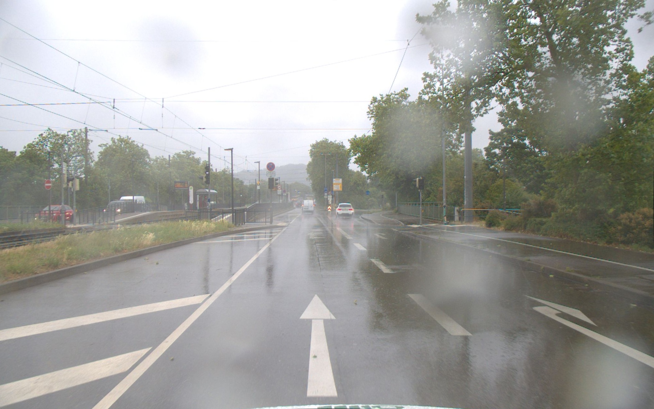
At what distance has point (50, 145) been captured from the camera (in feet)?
231

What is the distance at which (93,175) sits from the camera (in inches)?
2860

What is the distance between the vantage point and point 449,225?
32602 mm

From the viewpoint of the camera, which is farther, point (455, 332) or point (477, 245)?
point (477, 245)

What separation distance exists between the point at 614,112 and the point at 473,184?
19.3m

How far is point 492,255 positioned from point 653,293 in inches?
292

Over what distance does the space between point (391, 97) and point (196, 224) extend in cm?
4536

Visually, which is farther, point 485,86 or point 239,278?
point 485,86

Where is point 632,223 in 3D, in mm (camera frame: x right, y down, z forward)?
(9245, 651, 16963)

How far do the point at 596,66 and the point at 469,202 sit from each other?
1577 centimetres

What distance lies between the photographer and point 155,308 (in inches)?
317

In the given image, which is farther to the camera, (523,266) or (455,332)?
(523,266)

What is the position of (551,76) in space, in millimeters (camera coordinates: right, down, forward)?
(7413, -4009, 18590)

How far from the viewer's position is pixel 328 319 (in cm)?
752

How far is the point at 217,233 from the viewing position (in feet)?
79.6

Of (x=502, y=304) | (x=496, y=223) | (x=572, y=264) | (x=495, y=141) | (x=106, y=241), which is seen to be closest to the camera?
(x=502, y=304)

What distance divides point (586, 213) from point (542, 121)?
3705mm

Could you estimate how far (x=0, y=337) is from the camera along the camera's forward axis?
627 cm

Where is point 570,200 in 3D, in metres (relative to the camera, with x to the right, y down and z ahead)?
(8.50, -0.02, 19.64)

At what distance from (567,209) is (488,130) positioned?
26037mm

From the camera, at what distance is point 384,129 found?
65.0m

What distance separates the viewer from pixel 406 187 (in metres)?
66.5

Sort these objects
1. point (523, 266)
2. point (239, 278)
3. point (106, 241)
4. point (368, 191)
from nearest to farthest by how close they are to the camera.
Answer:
point (239, 278)
point (523, 266)
point (106, 241)
point (368, 191)
